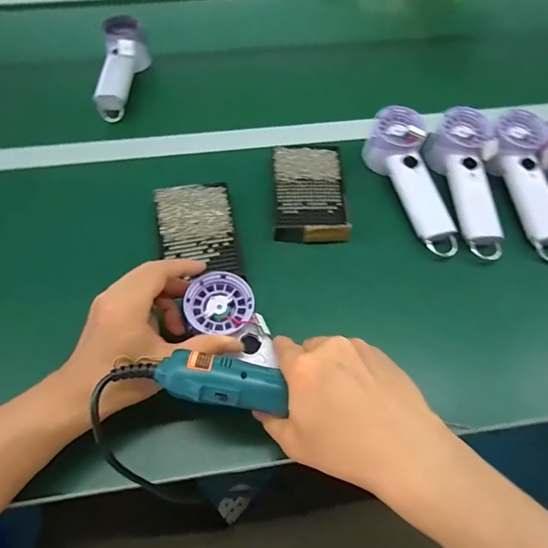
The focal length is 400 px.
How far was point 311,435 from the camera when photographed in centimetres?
26.4

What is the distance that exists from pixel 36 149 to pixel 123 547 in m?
0.547

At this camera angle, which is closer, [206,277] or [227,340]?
[227,340]

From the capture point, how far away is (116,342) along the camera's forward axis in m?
0.303

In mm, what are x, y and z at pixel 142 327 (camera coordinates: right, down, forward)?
(-102, 41, 315)

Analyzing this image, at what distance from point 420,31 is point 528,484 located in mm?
1159

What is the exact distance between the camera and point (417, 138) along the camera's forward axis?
0.497 m

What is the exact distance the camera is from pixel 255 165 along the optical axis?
621 mm

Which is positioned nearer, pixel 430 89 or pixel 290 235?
pixel 290 235

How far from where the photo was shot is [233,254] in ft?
1.489

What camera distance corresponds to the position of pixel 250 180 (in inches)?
24.94

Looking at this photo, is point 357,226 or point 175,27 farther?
point 175,27

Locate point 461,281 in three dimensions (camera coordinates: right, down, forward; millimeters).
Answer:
(248, 10, 537)

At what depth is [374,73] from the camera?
1.174 metres

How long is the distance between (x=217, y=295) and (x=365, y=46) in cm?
103.4

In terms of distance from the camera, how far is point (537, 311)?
1.637 feet

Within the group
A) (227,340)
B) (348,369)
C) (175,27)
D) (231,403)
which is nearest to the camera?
(348,369)

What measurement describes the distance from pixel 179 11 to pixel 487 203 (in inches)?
35.26

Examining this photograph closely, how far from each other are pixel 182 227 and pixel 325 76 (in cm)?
87.6

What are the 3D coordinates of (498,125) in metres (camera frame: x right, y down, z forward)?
(0.289, -0.191, 0.519)

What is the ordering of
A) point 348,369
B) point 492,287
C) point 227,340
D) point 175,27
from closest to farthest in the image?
point 348,369 → point 227,340 → point 492,287 → point 175,27

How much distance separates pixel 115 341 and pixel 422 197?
0.371 m

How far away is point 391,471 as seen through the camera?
249 millimetres
